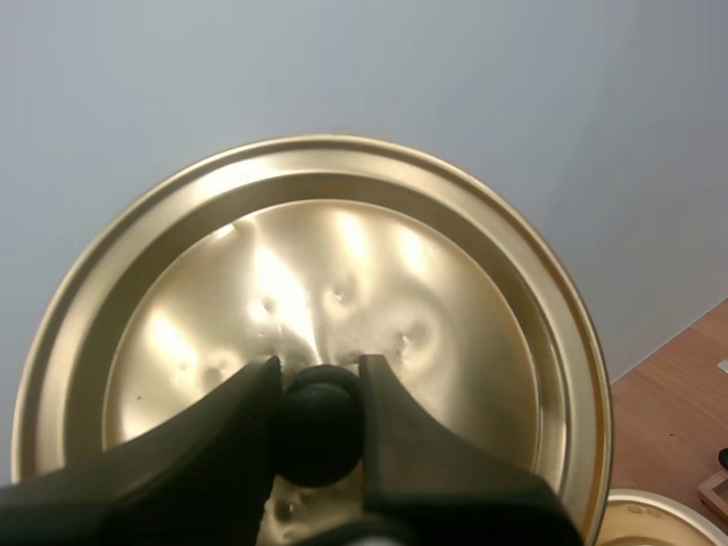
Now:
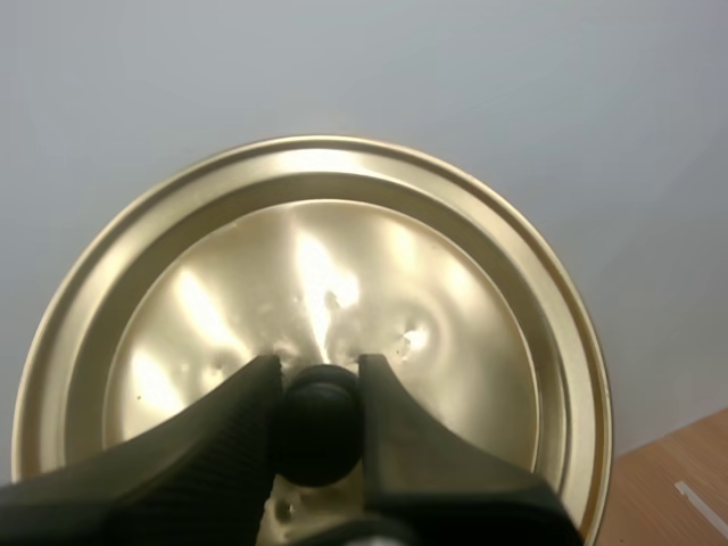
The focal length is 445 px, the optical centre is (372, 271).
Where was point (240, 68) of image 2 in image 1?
[118, 46]
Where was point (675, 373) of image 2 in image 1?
[686, 248]
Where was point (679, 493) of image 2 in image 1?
[723, 372]
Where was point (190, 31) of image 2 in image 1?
[54, 20]
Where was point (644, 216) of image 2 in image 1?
[596, 86]
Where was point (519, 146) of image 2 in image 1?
[432, 46]
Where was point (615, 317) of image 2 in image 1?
[600, 204]
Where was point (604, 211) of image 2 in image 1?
[550, 92]
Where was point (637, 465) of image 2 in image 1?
[673, 355]
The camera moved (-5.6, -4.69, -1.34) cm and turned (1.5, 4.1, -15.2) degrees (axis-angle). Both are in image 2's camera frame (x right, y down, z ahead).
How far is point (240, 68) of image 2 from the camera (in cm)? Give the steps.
Same point in image 1: (118, 46)
Lens distortion: small
Without the rotation = (118, 46) rotated by (-1.5, -4.1, 15.2) degrees = (148, -12)
Disparity in x = 148 - 240 = -92 px
Pixels from centre = 148 - 372 = -224 px
Depth = (focal length * move right - pixels from centre * move ahead) / disparity = (445 * (-5.6) - (-224) * (-1.34)) / (-92) = (-2492 - 300.16) / (-92) = -2792.16 / (-92) = 30.3 cm
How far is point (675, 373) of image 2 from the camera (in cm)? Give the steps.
Same point in image 1: (686, 248)
Lens distortion: small
Without the rotation = (686, 248) rotated by (-1.5, -4.1, 15.2) degrees = (635, 336)
Disparity in x = 635 - 675 = -40 px
Pixels from centre = 635 - 372 = 263 px
Depth = (focal length * move right - pixels from centre * move ahead) / disparity = (445 * (-5.6) - 263 * (-1.34)) / (-40) = (-2492 - (-352.42)) / (-40) = -2139.58 / (-40) = 53.5 cm
